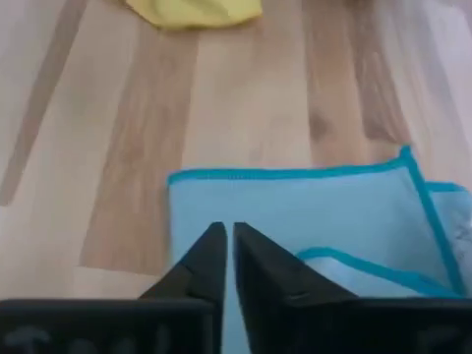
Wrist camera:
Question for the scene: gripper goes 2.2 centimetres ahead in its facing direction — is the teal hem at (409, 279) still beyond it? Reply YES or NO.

YES

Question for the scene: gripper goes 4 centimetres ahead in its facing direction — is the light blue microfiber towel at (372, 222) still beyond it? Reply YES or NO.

YES

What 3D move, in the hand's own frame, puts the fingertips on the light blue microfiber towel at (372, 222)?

4.0 inches right, 1.7 inches down, 3.4 inches forward

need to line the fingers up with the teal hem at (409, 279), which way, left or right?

Right

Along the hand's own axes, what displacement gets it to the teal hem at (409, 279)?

4.3 inches right, 2.4 inches down, 2.1 inches forward

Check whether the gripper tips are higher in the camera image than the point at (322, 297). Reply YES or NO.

YES

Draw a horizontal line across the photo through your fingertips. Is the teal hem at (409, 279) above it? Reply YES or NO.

NO

